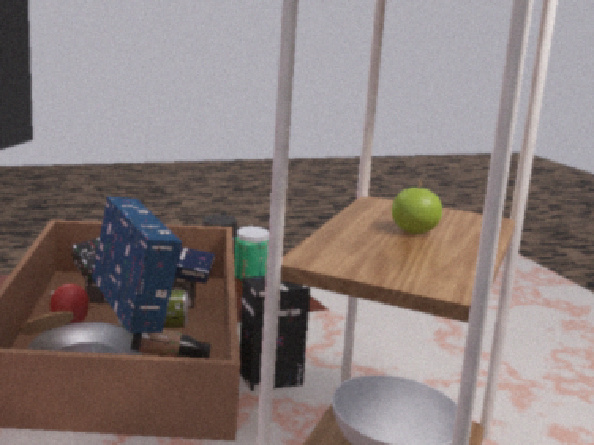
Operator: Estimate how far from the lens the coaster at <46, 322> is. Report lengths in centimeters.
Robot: 117.1 cm.
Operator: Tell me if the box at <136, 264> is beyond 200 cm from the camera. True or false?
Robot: False.
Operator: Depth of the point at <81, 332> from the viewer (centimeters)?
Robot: 123.6 cm.
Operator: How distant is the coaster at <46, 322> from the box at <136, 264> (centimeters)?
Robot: 21.9 cm.
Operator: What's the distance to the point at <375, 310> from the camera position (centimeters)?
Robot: 149.4 cm.
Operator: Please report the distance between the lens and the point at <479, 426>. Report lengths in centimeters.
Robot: 109.3 cm.
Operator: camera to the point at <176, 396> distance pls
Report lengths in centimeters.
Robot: 98.4 cm.
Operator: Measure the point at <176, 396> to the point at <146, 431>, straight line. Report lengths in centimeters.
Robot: 7.1 cm.
